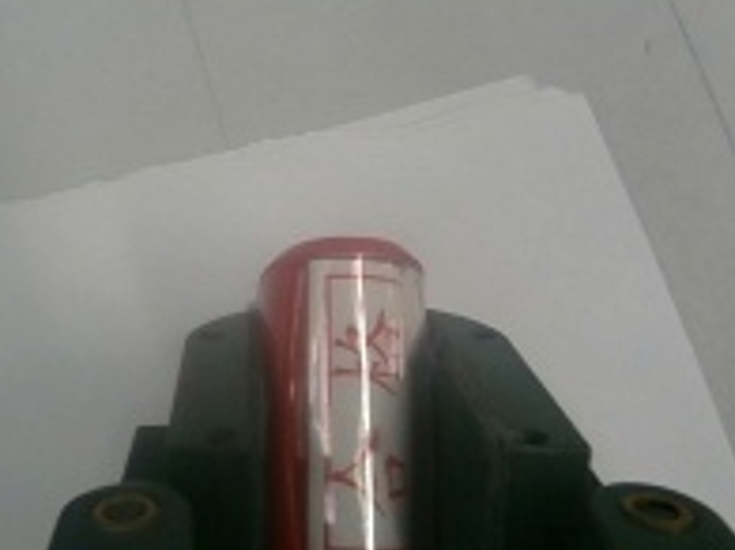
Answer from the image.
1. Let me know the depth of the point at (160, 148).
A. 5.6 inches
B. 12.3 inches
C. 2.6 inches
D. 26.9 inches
A.
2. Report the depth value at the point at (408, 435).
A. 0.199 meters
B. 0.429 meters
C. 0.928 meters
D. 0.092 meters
D.
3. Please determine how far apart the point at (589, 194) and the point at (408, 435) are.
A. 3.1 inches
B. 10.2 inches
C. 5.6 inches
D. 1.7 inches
A.
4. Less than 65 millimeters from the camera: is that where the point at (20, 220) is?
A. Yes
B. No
B.
